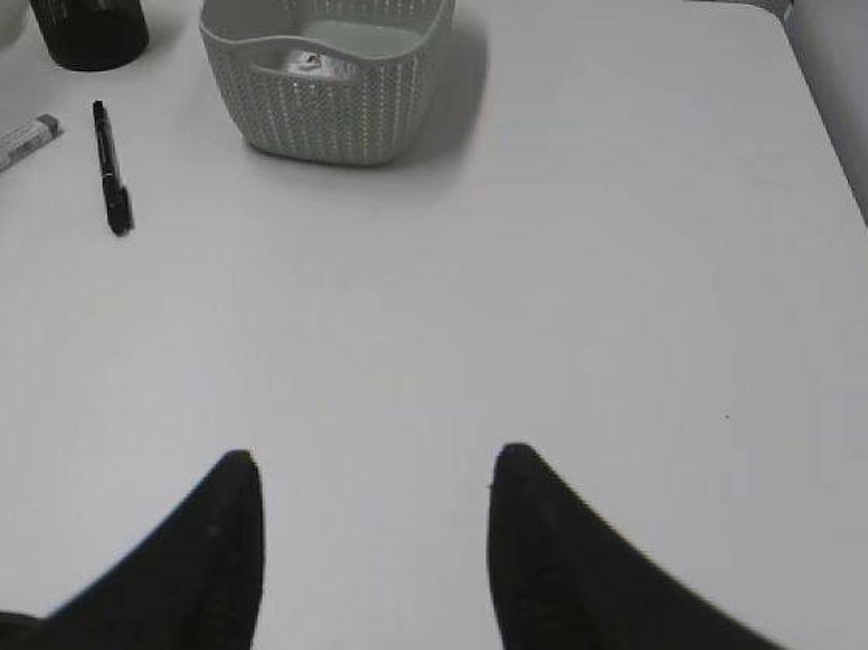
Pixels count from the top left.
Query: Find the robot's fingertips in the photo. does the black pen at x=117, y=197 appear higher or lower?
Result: higher
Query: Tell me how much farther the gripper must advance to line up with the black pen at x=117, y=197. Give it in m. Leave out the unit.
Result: 0.387
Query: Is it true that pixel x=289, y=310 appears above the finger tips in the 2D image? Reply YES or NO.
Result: YES
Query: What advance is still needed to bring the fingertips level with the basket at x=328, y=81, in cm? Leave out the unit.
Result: 37.7
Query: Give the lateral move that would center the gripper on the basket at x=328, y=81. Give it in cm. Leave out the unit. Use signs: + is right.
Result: -2.4
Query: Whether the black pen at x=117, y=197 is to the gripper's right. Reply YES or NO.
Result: NO
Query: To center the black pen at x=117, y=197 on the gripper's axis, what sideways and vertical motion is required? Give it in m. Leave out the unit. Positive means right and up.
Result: [-0.161, -0.044]
